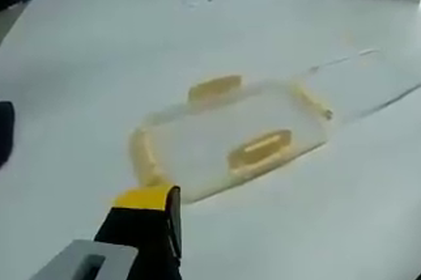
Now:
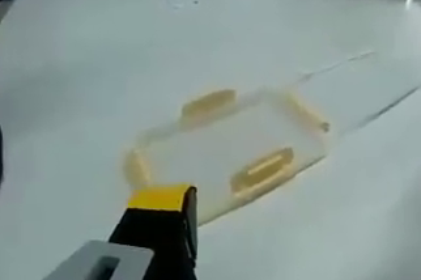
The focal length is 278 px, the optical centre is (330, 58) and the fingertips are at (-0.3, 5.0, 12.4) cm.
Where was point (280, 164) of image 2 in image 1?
[278, 145]
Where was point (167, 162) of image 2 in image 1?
[171, 142]
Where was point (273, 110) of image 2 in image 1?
[279, 99]
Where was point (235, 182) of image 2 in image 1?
[233, 159]
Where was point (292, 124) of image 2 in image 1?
[295, 111]
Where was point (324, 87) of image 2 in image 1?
[331, 78]
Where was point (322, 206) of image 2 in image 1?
[320, 188]
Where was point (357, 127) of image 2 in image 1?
[360, 117]
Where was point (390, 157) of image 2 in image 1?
[395, 147]
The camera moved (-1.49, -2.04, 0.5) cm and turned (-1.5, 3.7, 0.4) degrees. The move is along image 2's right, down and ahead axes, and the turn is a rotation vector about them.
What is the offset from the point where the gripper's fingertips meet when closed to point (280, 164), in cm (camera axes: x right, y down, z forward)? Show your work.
Same point in image 1: (278, 145)
Lens distortion: too large to triangulate
Depth ≈ 22.9 cm
Right of the camera ≈ -4.4 cm
Down from the camera ≈ 9.2 cm
Offset = (right, down, depth) - fingertips = (-4.4, 9.2, 22.9) - (-0.3, 5.0, 12.4) = (-4.1, 4.2, 10.5) cm
Would closing now pinch that exact spot? no
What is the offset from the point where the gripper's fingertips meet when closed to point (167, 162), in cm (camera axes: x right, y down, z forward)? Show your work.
Same point in image 1: (171, 142)
Lens distortion: too large to triangulate
Depth ≈ 21.0 cm
Right of the camera ≈ -14.9 cm
Down from the camera ≈ 9.5 cm
Offset = (right, down, depth) - fingertips = (-14.9, 9.5, 21.0) - (-0.3, 5.0, 12.4) = (-14.6, 4.5, 8.6) cm
Would closing now pinch that exact spot? no
